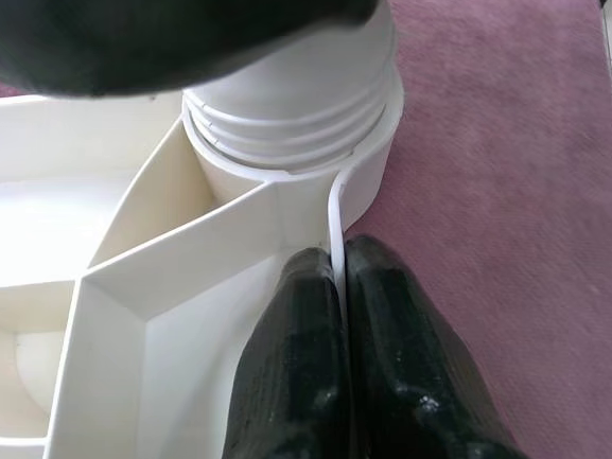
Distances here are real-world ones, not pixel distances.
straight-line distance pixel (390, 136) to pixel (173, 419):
10.7 centimetres.
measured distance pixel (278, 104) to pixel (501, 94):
13.6 centimetres.
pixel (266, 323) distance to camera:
6.9 centimetres.
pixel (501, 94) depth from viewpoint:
19.3 centimetres.
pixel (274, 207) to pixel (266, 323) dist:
5.9 centimetres.
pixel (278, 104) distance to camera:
10.0 centimetres.
